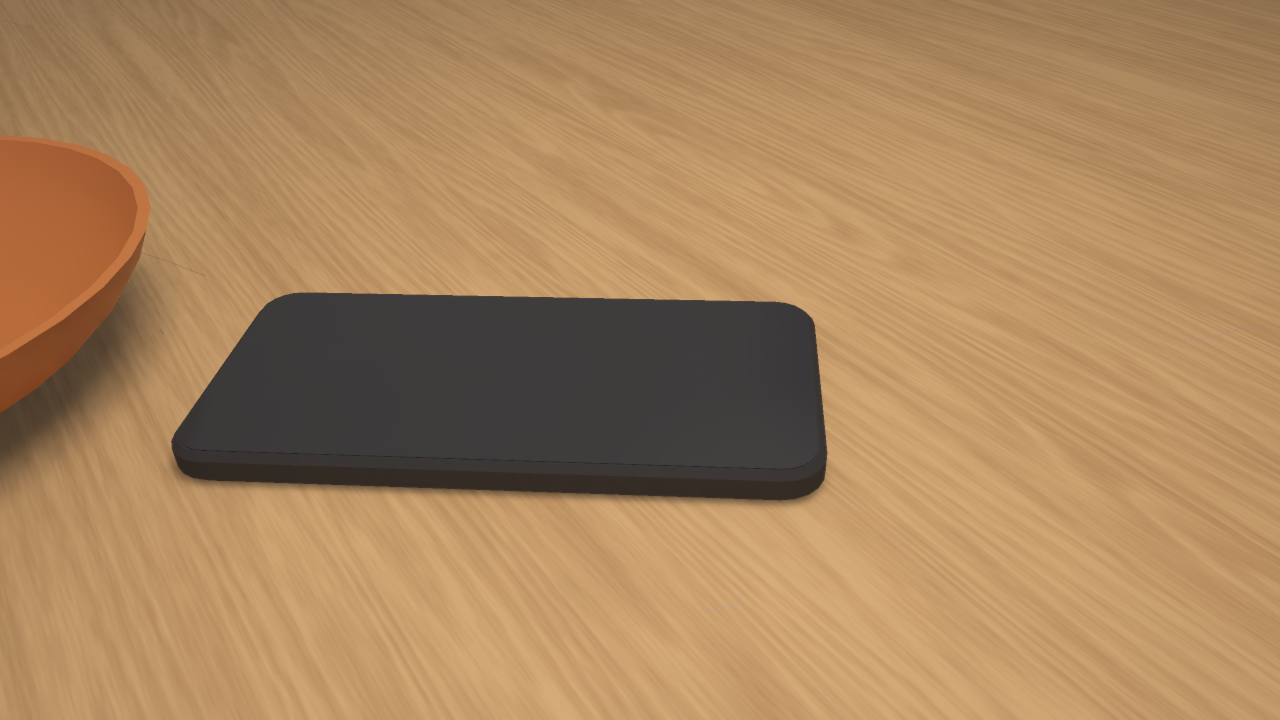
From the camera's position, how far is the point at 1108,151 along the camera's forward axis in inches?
14.30

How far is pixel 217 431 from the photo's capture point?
0.771ft

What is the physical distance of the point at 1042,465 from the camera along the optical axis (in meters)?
0.231

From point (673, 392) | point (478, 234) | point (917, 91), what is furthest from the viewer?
point (917, 91)

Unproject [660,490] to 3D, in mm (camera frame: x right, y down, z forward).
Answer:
(4, 27, 223)

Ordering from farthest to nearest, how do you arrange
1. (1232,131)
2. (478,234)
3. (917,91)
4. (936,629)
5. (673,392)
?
(917,91)
(1232,131)
(478,234)
(673,392)
(936,629)

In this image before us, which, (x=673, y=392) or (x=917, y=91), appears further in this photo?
(x=917, y=91)

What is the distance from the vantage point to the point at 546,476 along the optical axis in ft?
0.734

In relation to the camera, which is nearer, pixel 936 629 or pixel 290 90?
pixel 936 629

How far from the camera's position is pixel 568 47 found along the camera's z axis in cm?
46.7

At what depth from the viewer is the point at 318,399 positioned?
244mm

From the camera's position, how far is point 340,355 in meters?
0.258

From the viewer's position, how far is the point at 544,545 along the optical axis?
21.5 cm

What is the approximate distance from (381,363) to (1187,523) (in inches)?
7.07

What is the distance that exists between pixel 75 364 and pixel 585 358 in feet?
0.435

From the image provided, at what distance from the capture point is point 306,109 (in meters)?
0.414

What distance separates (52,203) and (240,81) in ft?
0.514

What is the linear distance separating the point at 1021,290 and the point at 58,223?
10.54 inches

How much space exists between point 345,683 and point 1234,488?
0.598ft

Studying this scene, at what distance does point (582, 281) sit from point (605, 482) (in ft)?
0.300

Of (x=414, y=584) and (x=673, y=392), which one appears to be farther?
(x=673, y=392)

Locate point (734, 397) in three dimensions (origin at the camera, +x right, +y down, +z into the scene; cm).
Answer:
(2.1, 0.8, 24.0)

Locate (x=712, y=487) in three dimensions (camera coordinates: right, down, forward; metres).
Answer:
(0.015, 0.026, 0.222)
